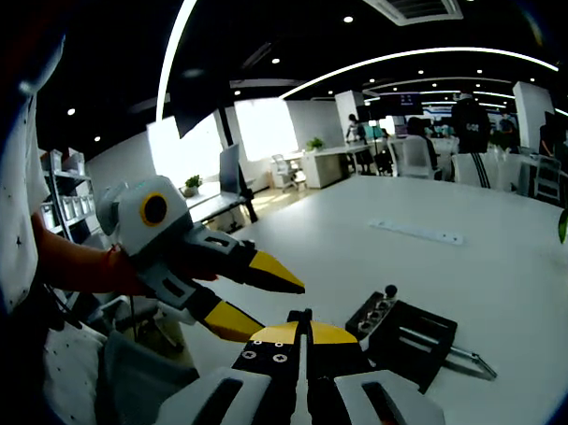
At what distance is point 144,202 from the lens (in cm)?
13.5

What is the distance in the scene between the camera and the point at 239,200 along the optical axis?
857 millimetres

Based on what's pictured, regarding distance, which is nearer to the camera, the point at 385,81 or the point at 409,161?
the point at 409,161

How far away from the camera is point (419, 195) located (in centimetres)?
69.8

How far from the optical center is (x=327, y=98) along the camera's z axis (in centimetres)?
606.7

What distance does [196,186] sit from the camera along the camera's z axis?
3044mm

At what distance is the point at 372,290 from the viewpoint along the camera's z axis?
12.99 inches

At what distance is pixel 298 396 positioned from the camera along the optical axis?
0.176 meters

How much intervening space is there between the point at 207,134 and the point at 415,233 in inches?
175.19

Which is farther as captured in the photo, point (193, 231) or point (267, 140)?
point (267, 140)

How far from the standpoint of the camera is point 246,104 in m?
4.667

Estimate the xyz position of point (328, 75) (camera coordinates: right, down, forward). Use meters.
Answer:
(1.017, -3.426, 3.962)

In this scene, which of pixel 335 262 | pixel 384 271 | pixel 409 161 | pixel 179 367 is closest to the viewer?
pixel 179 367

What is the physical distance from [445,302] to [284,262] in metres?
0.391

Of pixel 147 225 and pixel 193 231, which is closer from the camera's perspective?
pixel 147 225

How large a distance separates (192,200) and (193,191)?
55.6cm

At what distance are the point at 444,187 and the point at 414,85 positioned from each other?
6.264 metres

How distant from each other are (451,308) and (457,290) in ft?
0.159

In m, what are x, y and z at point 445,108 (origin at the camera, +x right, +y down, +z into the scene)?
(4.839, -3.387, 3.964)

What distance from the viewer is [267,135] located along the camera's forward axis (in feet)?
16.617

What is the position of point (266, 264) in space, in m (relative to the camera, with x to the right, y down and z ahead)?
(-0.015, 0.043, 0.158)

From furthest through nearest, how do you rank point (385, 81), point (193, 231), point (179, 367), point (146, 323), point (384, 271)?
point (385, 81)
point (146, 323)
point (384, 271)
point (179, 367)
point (193, 231)

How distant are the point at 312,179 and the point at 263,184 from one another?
1.452 m
